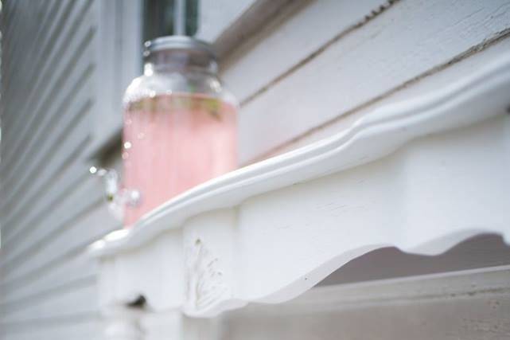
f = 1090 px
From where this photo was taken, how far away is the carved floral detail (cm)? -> Maybe 112.5 cm.
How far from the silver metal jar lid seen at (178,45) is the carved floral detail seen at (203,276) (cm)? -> They're about 58.1 cm apart.
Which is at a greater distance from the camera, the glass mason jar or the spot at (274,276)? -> The glass mason jar is the farther one.
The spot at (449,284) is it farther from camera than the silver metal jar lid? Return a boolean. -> False
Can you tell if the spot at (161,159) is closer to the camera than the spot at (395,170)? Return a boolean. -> False
